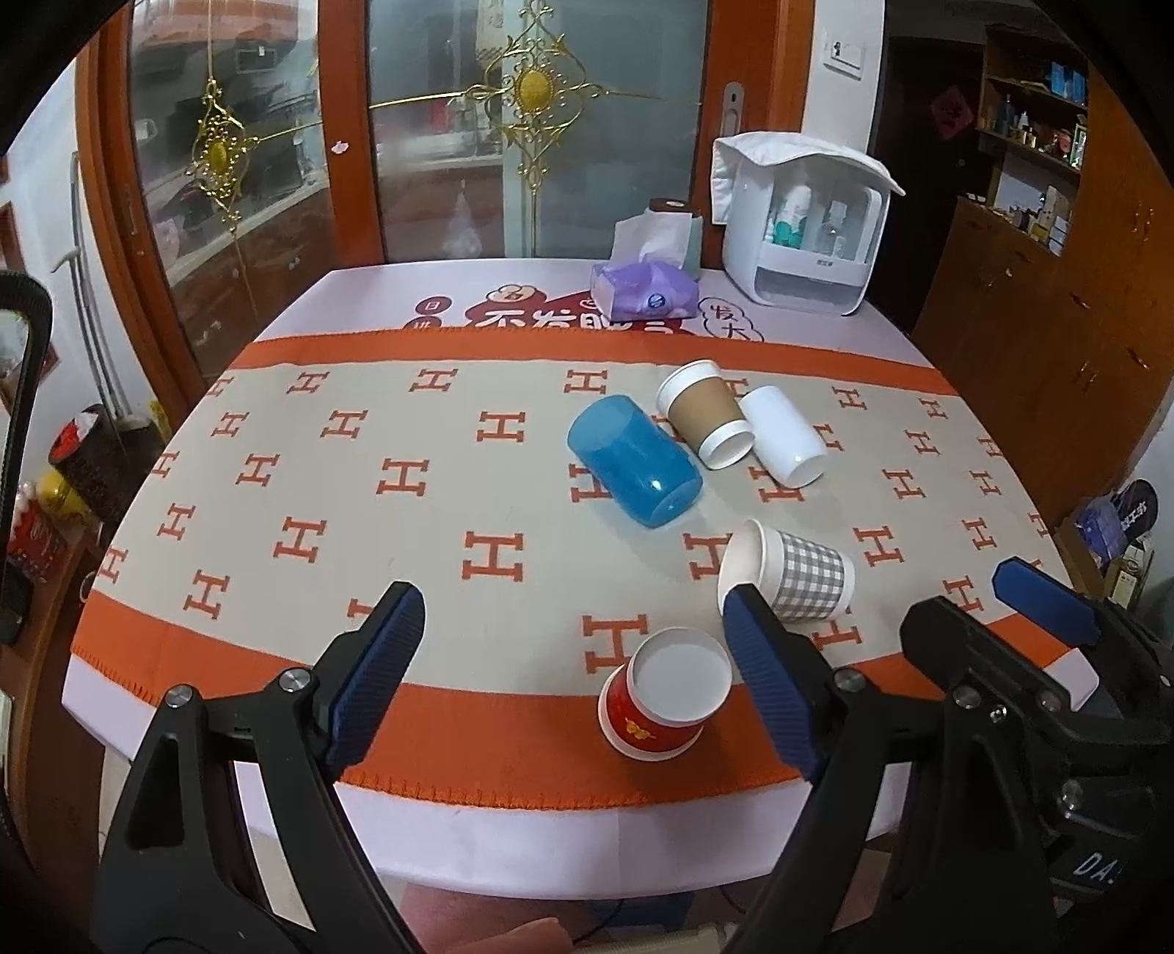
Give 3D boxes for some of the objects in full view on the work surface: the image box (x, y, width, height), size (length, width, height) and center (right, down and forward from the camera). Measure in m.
red paper cup: [598, 627, 134, 135]; [0.063, 0.060, 0.077]; [0.041, 0.131, 0.238] m
blue plastic cup: [567, 395, 136, 133]; [0.109, 0.054, 0.062]; [0.036, -0.006, 0.373] m

